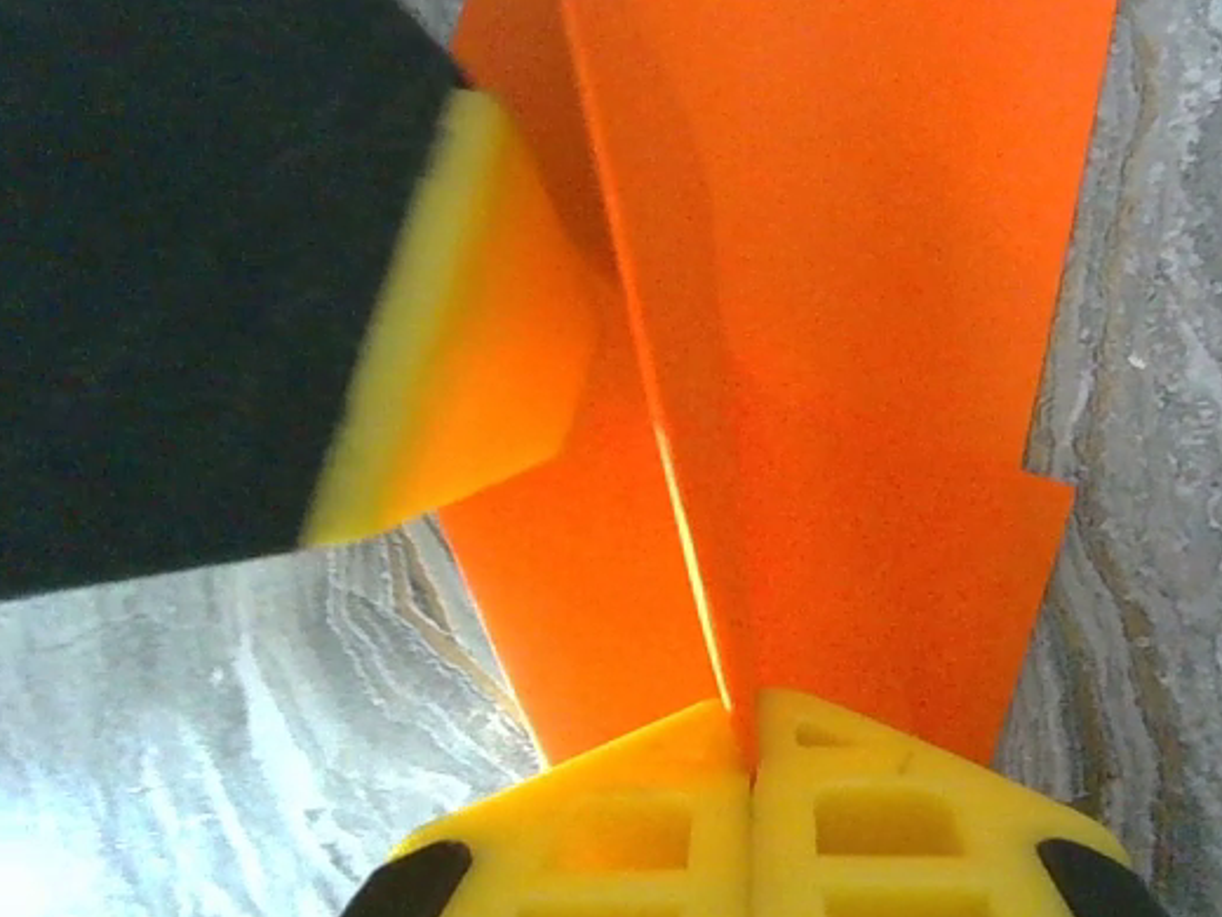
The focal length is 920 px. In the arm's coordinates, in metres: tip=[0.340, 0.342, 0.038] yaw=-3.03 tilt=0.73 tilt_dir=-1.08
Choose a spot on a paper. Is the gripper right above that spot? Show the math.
Paper: pixel (856, 184)
Where the gripper would land: (798, 721)
Offset right in the image ≈ 0.011 m
Offset up in the image ≈ 0.064 m
Image right, in the arm's axes = (cos(yaw), sin(yaw)) = (cos(-3.03), sin(-3.03)) = (-0.994, -0.111)
Image up, in the arm's axes = (-sin(yaw), cos(yaw)) = (0.111, -0.994)
Move = offset right × image right + offset up × image up = 0.011 × (-0.994, -0.111) + 0.064 × (0.111, -0.994) = (-0.004, -0.065) m
Goal = tip + move = (0.340, 0.342) + (-0.004, -0.065) = (0.336, 0.277) m
Distance to move = √((-0.004)² + (-0.065)²) = 0.065 m
Lined up (within 0.02 m)? 0.065 ≥ 0.02, so no
